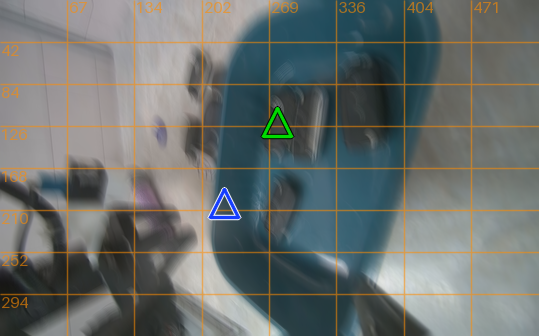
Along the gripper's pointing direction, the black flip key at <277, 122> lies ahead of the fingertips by 5.9 inches.
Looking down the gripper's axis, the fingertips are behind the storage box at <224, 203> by 4.7 inches.
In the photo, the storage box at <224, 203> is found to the left of the gripper.
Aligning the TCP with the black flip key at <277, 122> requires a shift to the right.
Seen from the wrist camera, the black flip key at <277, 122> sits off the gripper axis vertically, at 1.8 inches up.
